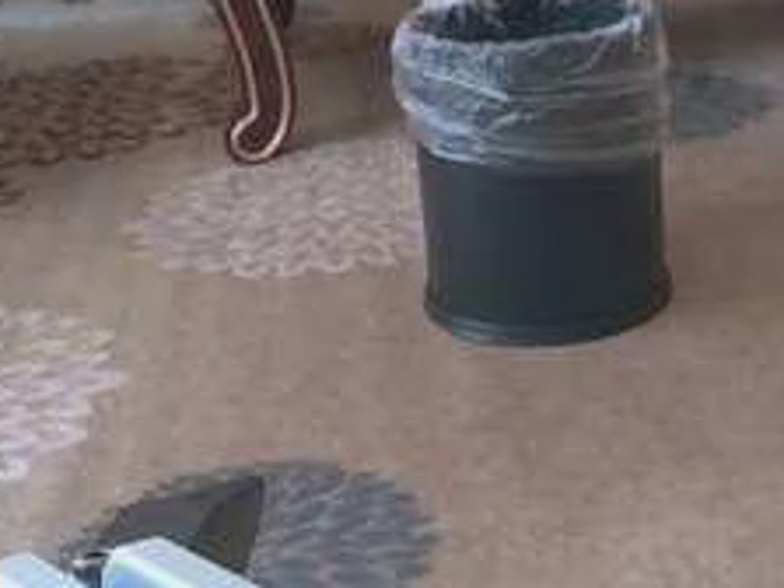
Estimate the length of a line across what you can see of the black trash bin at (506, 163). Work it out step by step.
Physical size ≈ 20.1 cm
Endpoints: (423, 165), (661, 161)
Apparent size = √((661 - 423)² + (165 - 161)²) = 238 px
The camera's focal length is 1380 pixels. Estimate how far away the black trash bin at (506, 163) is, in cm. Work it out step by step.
Distance from the camera = focal length × physical size / apparent size = 1380 × 20.1 / 238 = 116.5 cm
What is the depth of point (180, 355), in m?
1.210
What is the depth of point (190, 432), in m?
1.073
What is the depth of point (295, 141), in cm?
180.0
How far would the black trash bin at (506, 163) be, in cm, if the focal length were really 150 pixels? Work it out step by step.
Distance from the camera = focal length × physical size / apparent size = 150 × 20.1 / 238 = 12.7 cm
